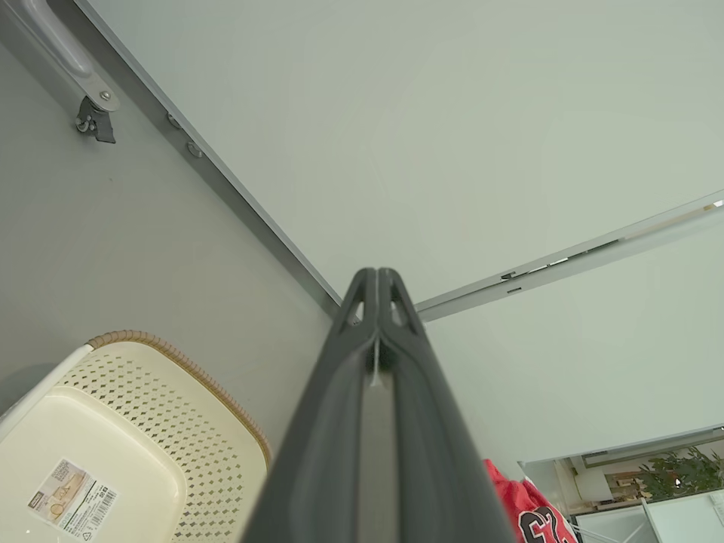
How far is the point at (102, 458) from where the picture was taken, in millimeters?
443 mm
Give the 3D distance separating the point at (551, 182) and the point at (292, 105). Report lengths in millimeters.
515 mm
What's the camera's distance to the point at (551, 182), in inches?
27.9 in
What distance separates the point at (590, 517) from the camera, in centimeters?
323.1 cm
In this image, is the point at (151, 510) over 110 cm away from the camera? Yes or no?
no
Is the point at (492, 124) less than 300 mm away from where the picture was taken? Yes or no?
no
